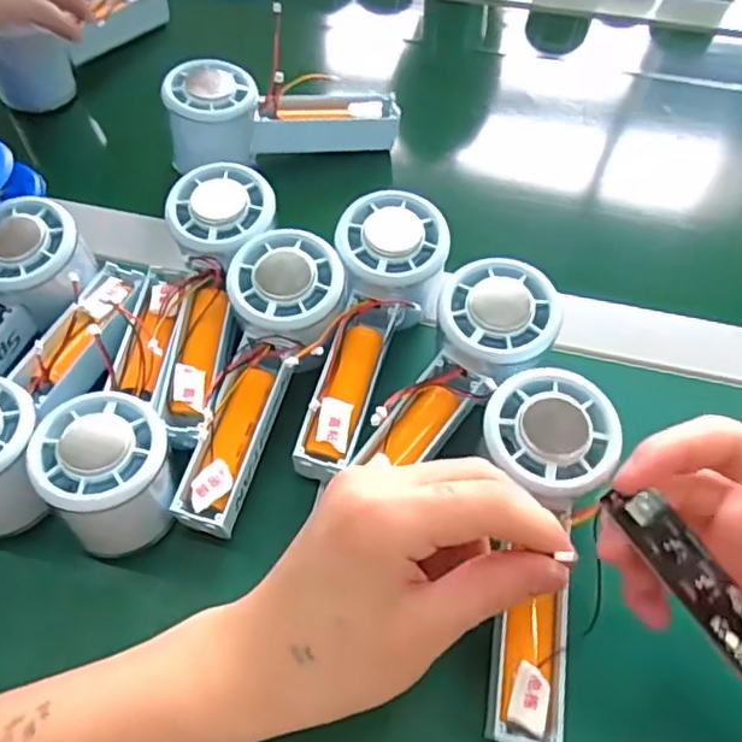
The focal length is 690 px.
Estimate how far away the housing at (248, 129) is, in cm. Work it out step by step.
Edges: (168, 123), (394, 98)
Actual span ≈ 15.0 cm
Apparent span = √((394 - 168)² + (123 - 98)²) = 227 px
Depth = focal length × actual span / apparent span = 690 × 15.0 / 227 = 45.6 cm
